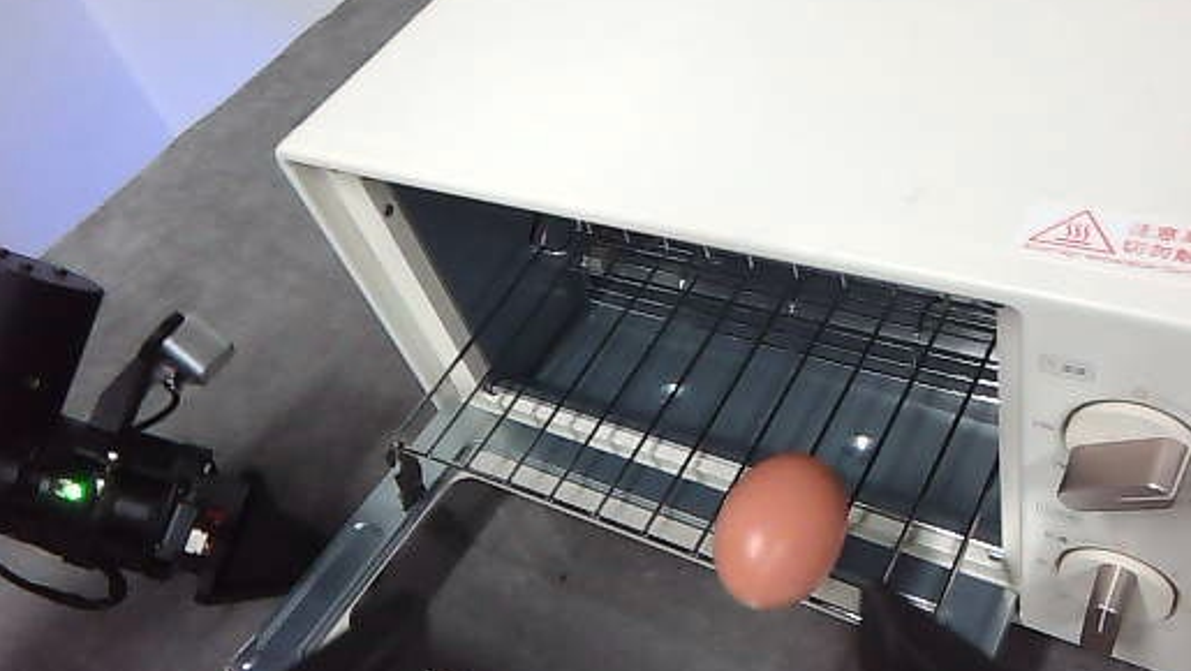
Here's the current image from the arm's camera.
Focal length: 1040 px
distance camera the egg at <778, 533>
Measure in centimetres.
About 36.4 centimetres.
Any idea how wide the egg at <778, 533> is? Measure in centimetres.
4.5 centimetres wide.
